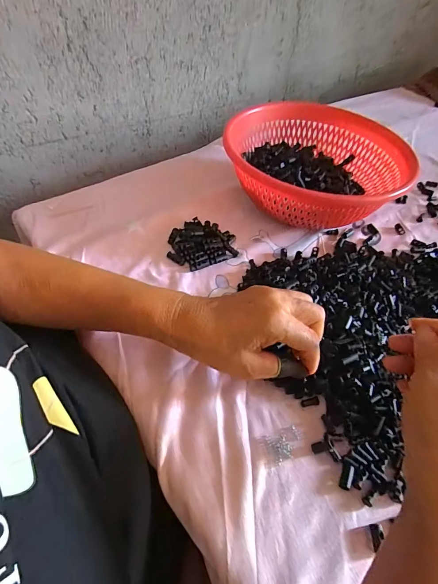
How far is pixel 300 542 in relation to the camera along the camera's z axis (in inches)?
9.82

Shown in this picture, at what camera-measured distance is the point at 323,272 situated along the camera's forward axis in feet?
1.32

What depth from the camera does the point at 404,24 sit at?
1002mm

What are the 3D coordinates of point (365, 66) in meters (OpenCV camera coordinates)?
(0.468, -0.723, 1.057)

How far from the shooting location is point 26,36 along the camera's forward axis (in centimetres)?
54.4

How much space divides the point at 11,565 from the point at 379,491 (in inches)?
10.23

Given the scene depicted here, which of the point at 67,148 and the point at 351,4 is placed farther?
the point at 351,4

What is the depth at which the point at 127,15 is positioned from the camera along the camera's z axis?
0.60 metres

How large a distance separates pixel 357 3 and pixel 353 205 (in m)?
0.84

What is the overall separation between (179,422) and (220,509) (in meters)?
0.07

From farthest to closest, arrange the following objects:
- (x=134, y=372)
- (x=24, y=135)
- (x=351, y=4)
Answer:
(x=351, y=4), (x=24, y=135), (x=134, y=372)

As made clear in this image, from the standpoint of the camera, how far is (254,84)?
86.2cm

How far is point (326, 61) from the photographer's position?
94.1 centimetres

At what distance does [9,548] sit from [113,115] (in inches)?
29.79

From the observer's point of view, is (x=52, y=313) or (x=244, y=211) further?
(x=244, y=211)

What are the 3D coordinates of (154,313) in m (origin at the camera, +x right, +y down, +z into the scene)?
(-0.054, 0.018, 0.275)

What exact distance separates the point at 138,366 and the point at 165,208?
244 millimetres

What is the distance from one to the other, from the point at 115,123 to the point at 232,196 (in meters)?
0.40

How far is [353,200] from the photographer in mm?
374

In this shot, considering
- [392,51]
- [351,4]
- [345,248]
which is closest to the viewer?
[345,248]

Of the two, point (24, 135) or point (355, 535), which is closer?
point (355, 535)

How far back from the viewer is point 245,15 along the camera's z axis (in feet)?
2.36

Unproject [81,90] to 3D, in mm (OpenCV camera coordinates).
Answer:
(-271, -397, 649)
